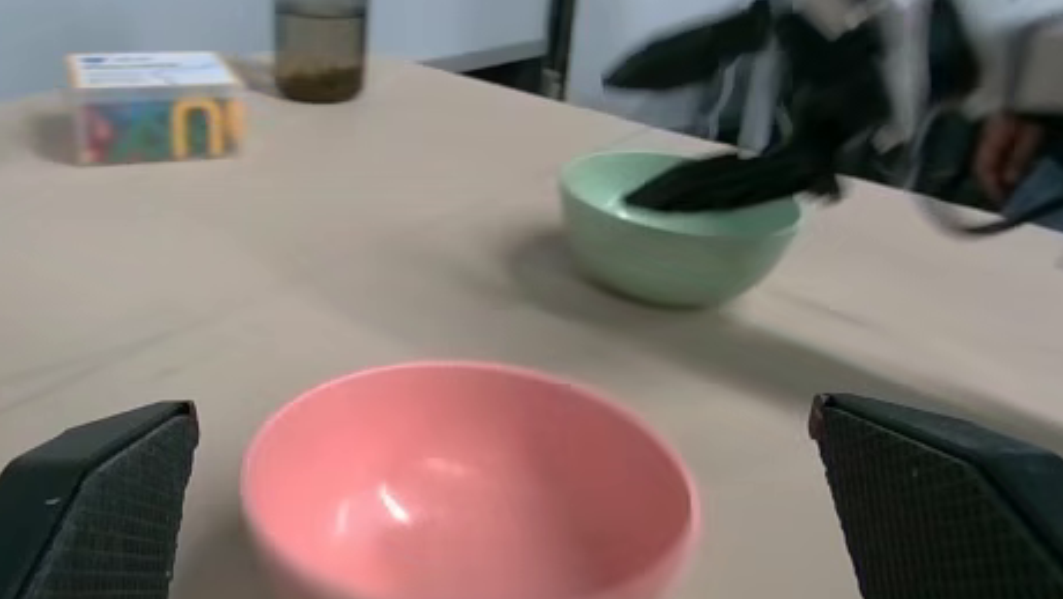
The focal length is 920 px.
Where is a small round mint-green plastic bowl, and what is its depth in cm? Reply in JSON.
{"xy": [680, 225], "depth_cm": 44.5}
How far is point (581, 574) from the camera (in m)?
0.287
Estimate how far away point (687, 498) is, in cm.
25.9
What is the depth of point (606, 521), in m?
0.290
